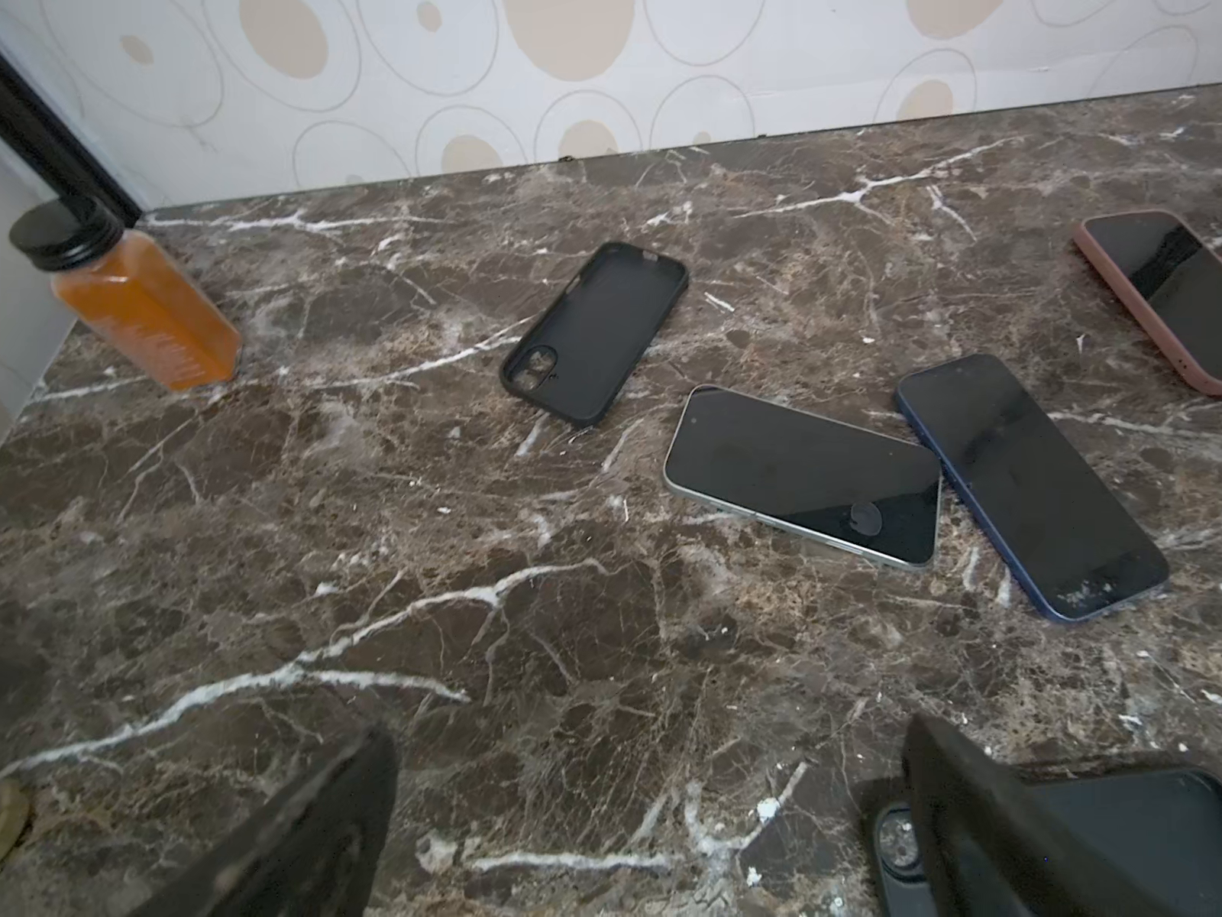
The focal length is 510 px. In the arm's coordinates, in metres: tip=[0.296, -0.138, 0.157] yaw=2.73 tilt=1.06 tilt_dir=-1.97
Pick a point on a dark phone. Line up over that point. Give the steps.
Dark phone: pixel (1079, 555)
Going straight down, the gripper lands at: (649, 797)
Error right in the picture ≈ 0.215 m
Error up in the picture ≈ 0.093 m
Picture right, in the arm's axes = (cos(yaw), sin(yaw)) = (cos(2.73), sin(2.73)) = (-0.916, 0.400)
Picture up, in the arm's axes = (-sin(yaw), cos(yaw)) = (-0.400, -0.916)
Move = error right × picture right + error up × picture up = 0.215 × (-0.916, 0.400) + 0.093 × (-0.400, -0.916) = (-0.234, 0.001) m
New position = tip + move = (0.296, -0.138) + (-0.234, 0.001) = (0.062, -0.137) m
Distance to move = √((-0.234)² + 0.001²) = 0.234 m
Already lined up (within 0.02 m)? 0.234 ≥ 0.02, so no
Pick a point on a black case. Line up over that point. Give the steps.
Black case: pixel (601, 322)
Going straight down, the gripper lands at: (649, 797)
Error right in the picture ≈ -0.029 m
Error up in the picture ≈ 0.260 m
Picture right, in the arm's axes = (cos(yaw), sin(yaw)) = (cos(2.73), sin(2.73)) = (-0.916, 0.400)
Picture up, in the arm's axes = (-sin(yaw), cos(yaw)) = (-0.400, -0.916)
Move = error right × picture right + error up × picture up = -0.029 × (-0.916, 0.400) + 0.260 × (-0.400, -0.916) = (-0.077, -0.250) m
New position = tip + move = (0.296, -0.138) + (-0.077, -0.250) = (0.219, -0.388) m
Distance to move = √((-0.077)² + (-0.250)²) = 0.262 m
Already lined up (within 0.02 m)? 0.262 ≥ 0.02, so no
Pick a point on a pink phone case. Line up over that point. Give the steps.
Pink phone case: pixel (1171, 345)
Going straight down, the gripper lands at: (649, 797)
Error right in the picture ≈ 0.329 m
Error up in the picture ≈ 0.220 m
Picture right, in the arm's axes = (cos(yaw), sin(yaw)) = (cos(2.73), sin(2.73)) = (-0.916, 0.400)
Picture up, in the arm's axes = (-sin(yaw), cos(yaw)) = (-0.400, -0.916)
Move = error right × picture right + error up × picture up = 0.329 × (-0.916, 0.400) + 0.220 × (-0.400, -0.916) = (-0.389, -0.070) m
New position = tip + move = (0.296, -0.138) + (-0.389, -0.070) = (-0.093, -0.208) m
Distance to move = √((-0.389)² + (-0.070)²) = 0.395 m
Already lined up (within 0.02 m)? 0.395 ≥ 0.02, so no
